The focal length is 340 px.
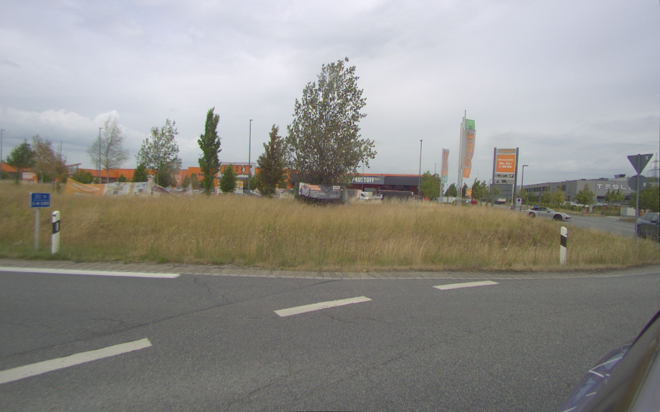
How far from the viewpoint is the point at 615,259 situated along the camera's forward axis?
9.04m

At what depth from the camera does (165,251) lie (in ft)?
25.4

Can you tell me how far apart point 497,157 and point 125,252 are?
37106 millimetres

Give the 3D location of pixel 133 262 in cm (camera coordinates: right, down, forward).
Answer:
(-399, 121, 708)

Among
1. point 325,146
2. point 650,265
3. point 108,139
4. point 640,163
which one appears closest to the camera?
point 650,265

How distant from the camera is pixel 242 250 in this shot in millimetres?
8157

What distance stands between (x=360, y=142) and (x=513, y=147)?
21.2 meters

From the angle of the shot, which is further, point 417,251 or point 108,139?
point 108,139

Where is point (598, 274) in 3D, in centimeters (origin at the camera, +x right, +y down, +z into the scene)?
(592, 152, 740)

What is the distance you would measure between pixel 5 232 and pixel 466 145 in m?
31.5

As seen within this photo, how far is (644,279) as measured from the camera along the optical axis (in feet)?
23.3

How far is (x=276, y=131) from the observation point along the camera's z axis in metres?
29.1

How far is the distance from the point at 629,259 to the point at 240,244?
421 inches

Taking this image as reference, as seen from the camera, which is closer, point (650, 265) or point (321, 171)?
point (650, 265)

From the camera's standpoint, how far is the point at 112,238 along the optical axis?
36.3 ft

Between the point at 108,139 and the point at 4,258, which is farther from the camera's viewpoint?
the point at 108,139

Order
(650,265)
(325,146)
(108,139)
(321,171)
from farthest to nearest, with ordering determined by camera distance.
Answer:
(108,139) → (321,171) → (325,146) → (650,265)

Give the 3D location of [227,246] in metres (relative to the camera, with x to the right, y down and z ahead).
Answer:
(-2.74, 1.20, 9.51)

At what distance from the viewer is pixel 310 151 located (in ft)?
73.8

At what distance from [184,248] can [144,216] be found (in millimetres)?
6063

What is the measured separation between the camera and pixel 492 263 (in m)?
7.95

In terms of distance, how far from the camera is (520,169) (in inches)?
1413

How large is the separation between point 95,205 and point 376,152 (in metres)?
17.2
